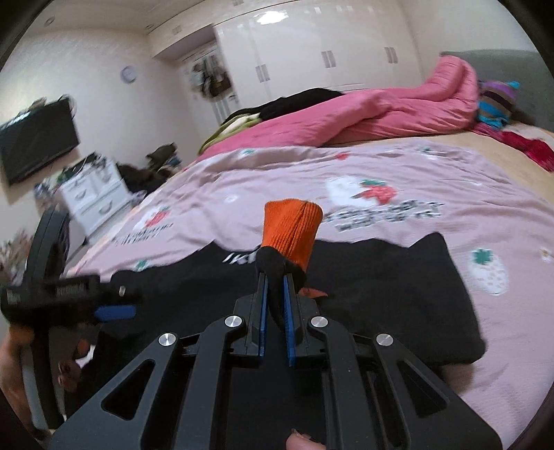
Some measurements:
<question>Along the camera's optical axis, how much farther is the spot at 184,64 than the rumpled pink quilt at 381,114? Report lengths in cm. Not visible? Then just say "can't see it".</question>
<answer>165.0 cm.</answer>
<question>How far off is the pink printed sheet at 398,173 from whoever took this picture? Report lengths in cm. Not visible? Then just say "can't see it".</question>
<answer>42.1 cm.</answer>
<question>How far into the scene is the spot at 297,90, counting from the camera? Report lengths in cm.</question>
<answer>212.3 cm.</answer>
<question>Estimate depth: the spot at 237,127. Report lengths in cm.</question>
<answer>108.4 cm.</answer>
